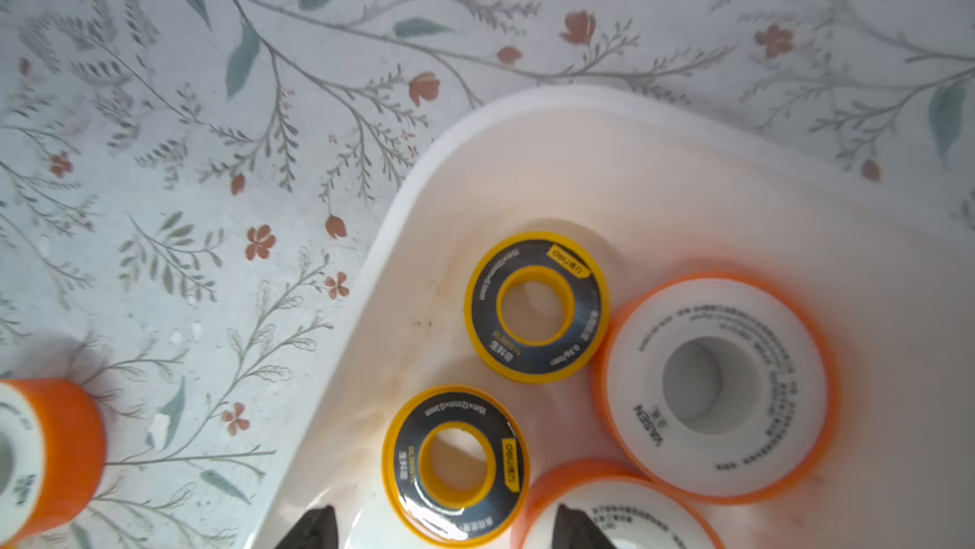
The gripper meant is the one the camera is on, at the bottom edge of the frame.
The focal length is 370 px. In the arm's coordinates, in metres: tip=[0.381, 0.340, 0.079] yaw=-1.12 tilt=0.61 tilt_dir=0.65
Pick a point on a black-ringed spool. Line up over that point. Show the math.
Black-ringed spool: pixel (411, 474)
Going straight down, the gripper lands at: (464, 470)
Error right in the image ≈ -0.019 m
Error up in the image ≈ 0.002 m
Image right, in the arm's axes = (cos(yaw), sin(yaw)) = (cos(-1.12), sin(-1.12)) = (0.436, -0.900)
Image up, in the arm's axes = (-sin(yaw), cos(yaw)) = (0.900, 0.436)
Move = error right × image right + error up × image up = -0.019 × (0.436, -0.900) + 0.002 × (0.900, 0.436) = (-0.006, 0.018) m
Target = tip + move = (0.381, 0.340) + (-0.006, 0.018) = (0.375, 0.358) m
Distance to move = √((-0.006)² + 0.018²) = 0.019 m
Lined up already (within 0.02 m)? 0.019 < 0.02, so yes
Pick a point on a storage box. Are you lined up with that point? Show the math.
Storage box: pixel (662, 149)
Going straight down, the gripper lands at: (464, 470)
Error right in the image ≈ 0.060 m
Error up in the image ≈ 0.096 m
Image right, in the arm's axes = (cos(yaw), sin(yaw)) = (cos(-1.12), sin(-1.12)) = (0.436, -0.900)
Image up, in the arm's axes = (-sin(yaw), cos(yaw)) = (0.900, 0.436)
Move = error right × image right + error up × image up = 0.060 × (0.436, -0.900) + 0.096 × (0.900, 0.436) = (0.113, -0.012) m
Target = tip + move = (0.381, 0.340) + (0.113, -0.012) = (0.494, 0.328) m
Distance to move = √(0.113² + (-0.012)²) = 0.114 m
Lined up (within 0.02 m)? 0.114 ≥ 0.02, so no
